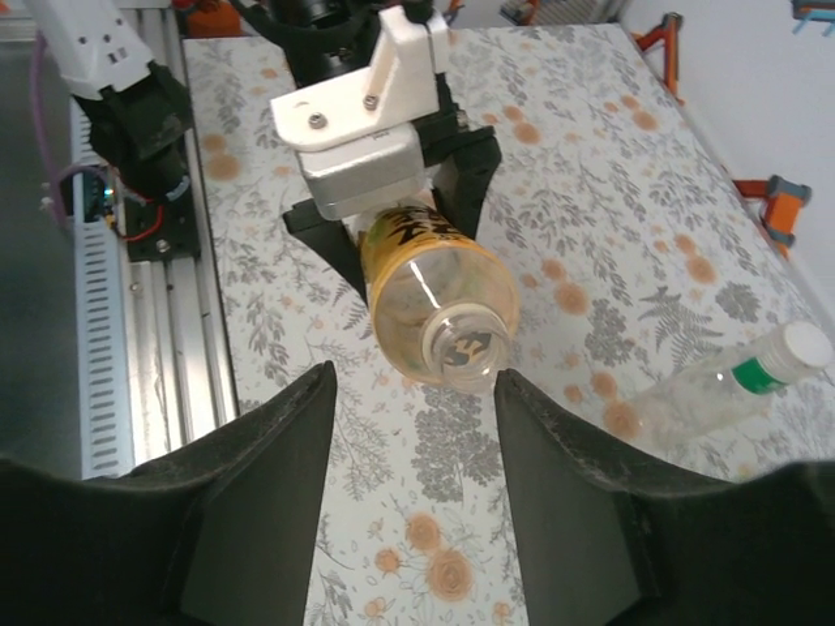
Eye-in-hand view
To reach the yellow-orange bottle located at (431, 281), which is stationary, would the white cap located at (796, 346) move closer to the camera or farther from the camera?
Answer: closer
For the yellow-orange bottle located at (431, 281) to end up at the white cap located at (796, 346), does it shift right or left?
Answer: right
